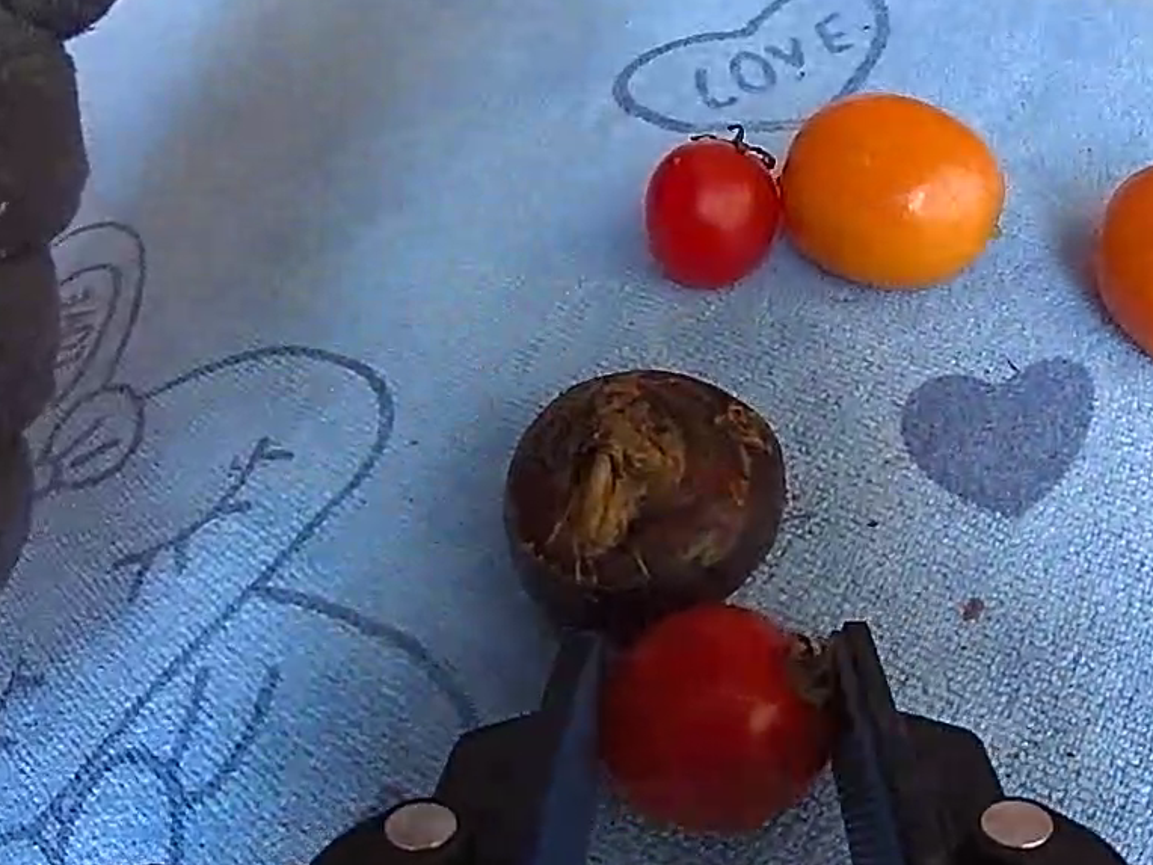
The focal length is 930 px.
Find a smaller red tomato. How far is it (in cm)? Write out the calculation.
Position in the image: (711, 215)
Edges: (692, 140), (737, 283)
Span in pixels = √((737 − 692)² + (283 − 140)²) = 150 px
Physical span ≈ 2.8 cm
Distance = focal length × physical span ÷ span in pixels = 930 × 2.8 ÷ 150 = 17.4 cm
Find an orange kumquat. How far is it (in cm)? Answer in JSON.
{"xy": [892, 190], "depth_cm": 15.6}
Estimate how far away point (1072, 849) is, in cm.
7.3
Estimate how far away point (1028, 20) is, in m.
0.231
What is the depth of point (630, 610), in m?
0.123
